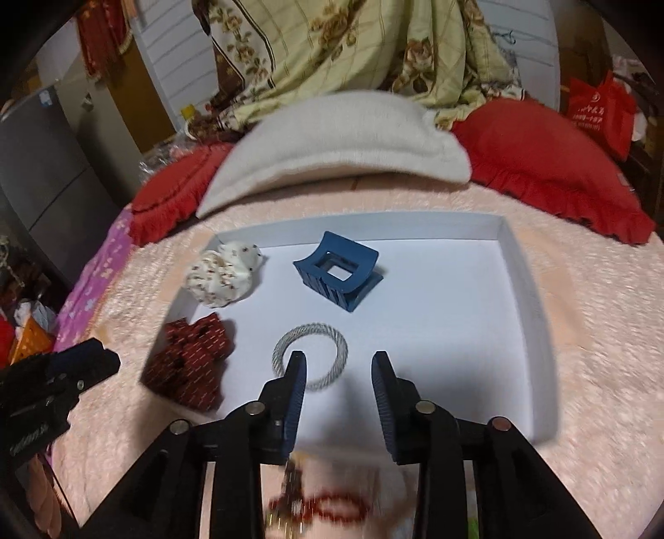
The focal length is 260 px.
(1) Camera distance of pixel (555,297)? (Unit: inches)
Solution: 6.6 inches
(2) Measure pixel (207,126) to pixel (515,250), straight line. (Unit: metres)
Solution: 0.993 metres
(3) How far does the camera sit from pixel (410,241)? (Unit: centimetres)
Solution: 24.9 centimetres
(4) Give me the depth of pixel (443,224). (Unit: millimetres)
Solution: 229 millimetres
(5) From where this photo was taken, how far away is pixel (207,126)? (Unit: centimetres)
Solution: 70.0 centimetres
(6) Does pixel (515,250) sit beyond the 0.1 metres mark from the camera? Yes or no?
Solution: yes
